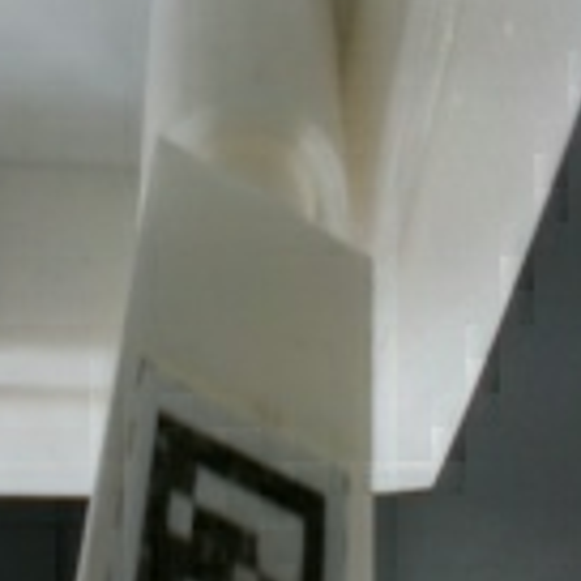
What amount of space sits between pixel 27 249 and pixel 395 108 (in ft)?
0.233

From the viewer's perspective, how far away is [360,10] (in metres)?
0.110

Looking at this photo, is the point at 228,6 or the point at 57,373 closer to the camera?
the point at 228,6

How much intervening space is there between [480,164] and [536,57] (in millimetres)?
12

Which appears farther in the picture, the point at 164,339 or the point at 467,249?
the point at 467,249

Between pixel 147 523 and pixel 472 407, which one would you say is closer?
pixel 147 523

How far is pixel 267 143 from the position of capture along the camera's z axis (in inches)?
3.81

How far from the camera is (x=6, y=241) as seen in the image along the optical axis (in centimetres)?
12.5

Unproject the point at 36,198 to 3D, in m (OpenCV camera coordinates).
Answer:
(-0.050, -0.010, 0.129)

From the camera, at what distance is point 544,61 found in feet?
0.309

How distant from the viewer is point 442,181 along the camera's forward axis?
0.340 feet

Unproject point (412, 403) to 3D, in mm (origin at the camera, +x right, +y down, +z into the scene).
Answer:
(23, 12, 132)

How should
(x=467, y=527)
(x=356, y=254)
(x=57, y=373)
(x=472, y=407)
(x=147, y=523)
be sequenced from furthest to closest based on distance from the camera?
(x=467, y=527), (x=472, y=407), (x=57, y=373), (x=356, y=254), (x=147, y=523)

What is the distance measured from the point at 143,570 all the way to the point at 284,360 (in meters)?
0.023

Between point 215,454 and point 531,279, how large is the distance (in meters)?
0.109

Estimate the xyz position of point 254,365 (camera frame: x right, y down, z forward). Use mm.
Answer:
(-4, 5, 82)

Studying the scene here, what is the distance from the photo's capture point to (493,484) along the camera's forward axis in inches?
8.17

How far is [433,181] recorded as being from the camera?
0.104 meters

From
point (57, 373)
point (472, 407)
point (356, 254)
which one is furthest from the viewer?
point (472, 407)

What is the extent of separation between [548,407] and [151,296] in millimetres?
140

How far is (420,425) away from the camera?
13.5 centimetres

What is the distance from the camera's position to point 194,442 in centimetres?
7.7
